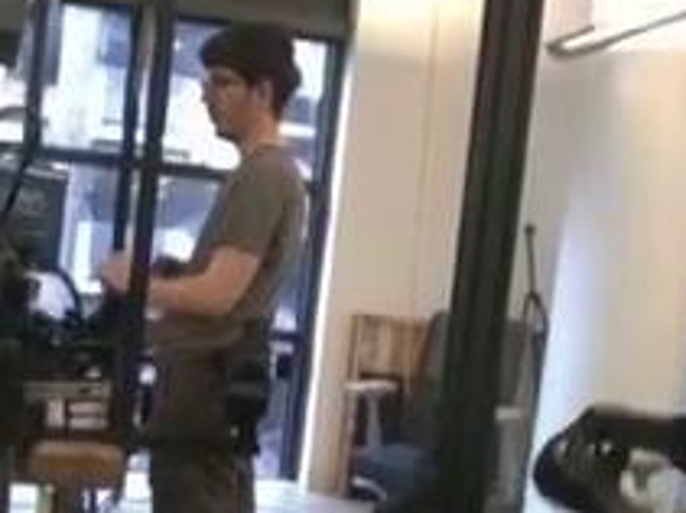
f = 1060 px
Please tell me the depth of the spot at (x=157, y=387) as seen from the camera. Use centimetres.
220.2 centimetres
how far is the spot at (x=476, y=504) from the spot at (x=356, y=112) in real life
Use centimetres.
405.0 centimetres
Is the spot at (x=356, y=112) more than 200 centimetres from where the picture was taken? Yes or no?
yes
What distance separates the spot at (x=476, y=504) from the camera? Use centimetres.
81.7 centimetres
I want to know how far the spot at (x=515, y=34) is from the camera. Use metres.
0.813 metres
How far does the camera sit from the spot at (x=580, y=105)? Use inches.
184.7 inches
